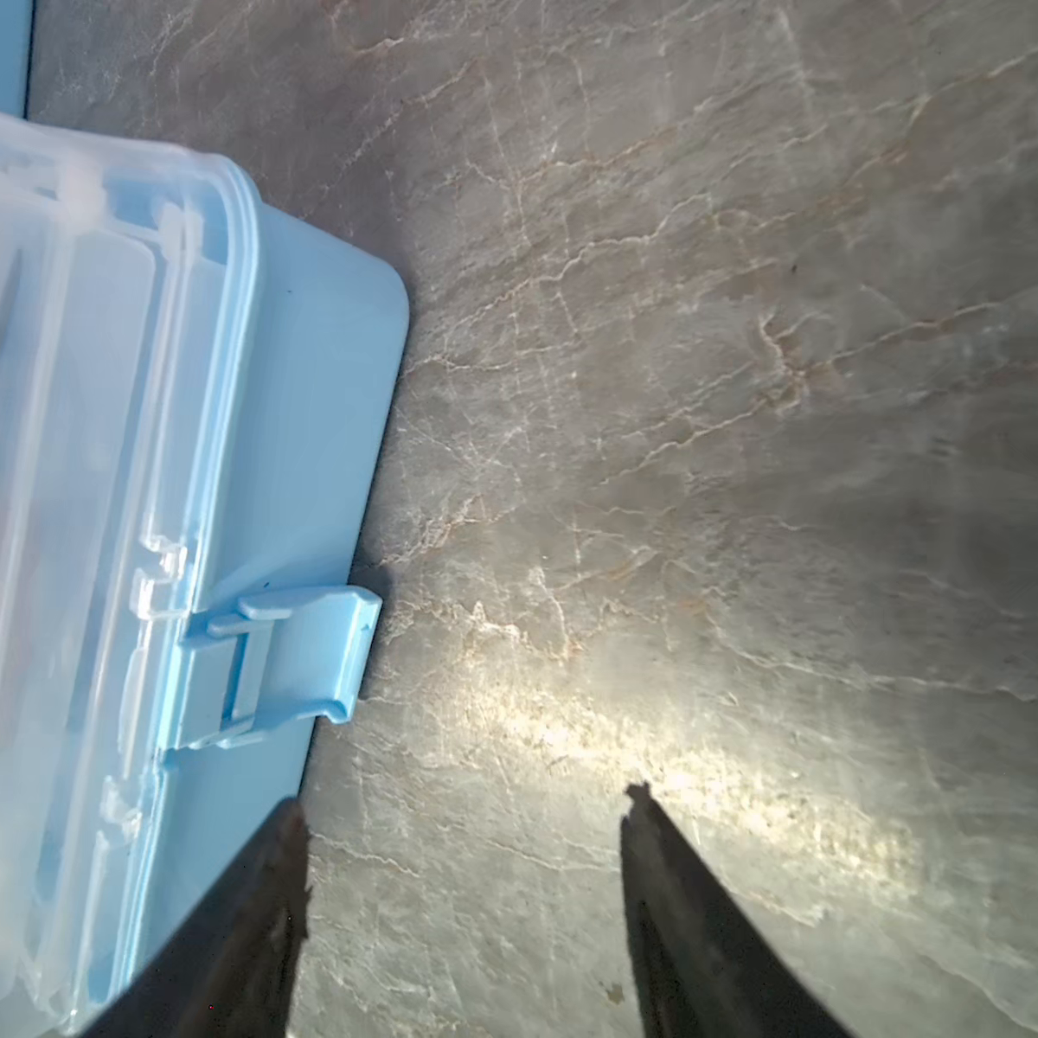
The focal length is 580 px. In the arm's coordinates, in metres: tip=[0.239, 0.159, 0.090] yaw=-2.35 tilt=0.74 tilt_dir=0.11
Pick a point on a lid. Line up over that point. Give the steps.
Lid: pixel (32, 268)
Where the gripper would land: (631, 697)
Gap right in the image ≈ -0.085 m
Gap up in the image ≈ 0.093 m
Image right, in the arm's axes = (cos(yaw), sin(yaw)) = (cos(-2.35), sin(-2.35)) = (-0.703, -0.711)
Image up, in the arm's axes = (-sin(yaw), cos(yaw)) = (0.711, -0.703)
Move = gap right * image right + gap up * image up = -0.085 * (-0.703, -0.711) + 0.093 * (0.711, -0.703) = (0.126, -0.005) m
Target = tip + move = (0.239, 0.159) + (0.126, -0.005) = (0.365, 0.154) m
Length of the move = sqrt(0.126^2 + (-0.005)^2) = 0.126 m
Lined up before the move (within 0.02 m)? 0.126 >= 0.02, so no
